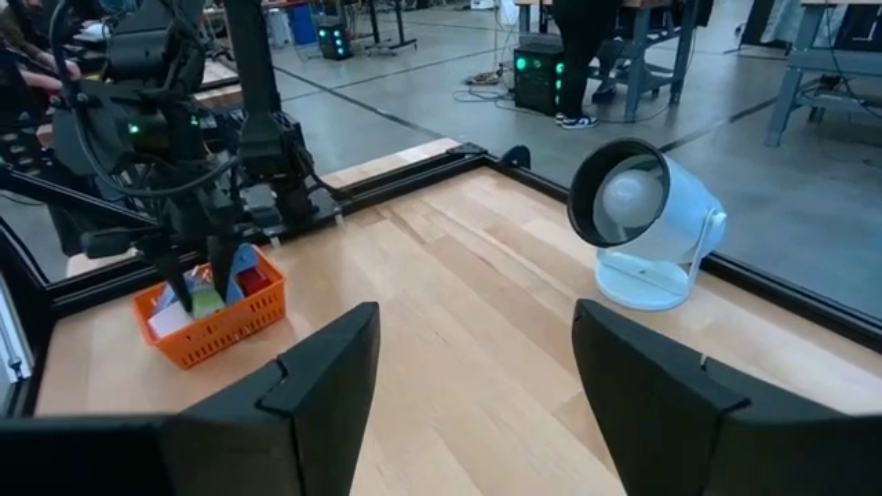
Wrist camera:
1. What is the forward (approach-axis) distance from the jaw tips to the white round desk fan seen at column 641, row 226?
32.4 cm.
2. need to line the fingers up with the white round desk fan seen at column 641, row 226, which way, left or right?
Right.
